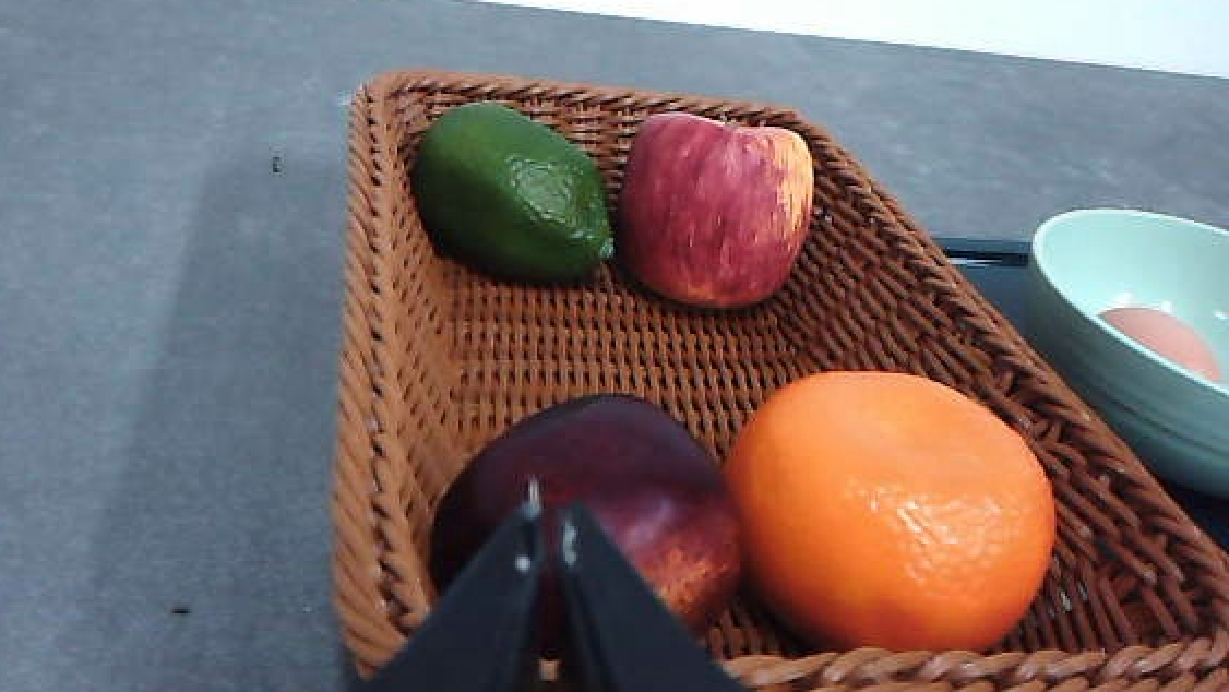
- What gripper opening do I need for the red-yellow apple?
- 6.9 cm.
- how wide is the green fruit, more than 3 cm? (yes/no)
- Yes.
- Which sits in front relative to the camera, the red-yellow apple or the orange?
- The orange.
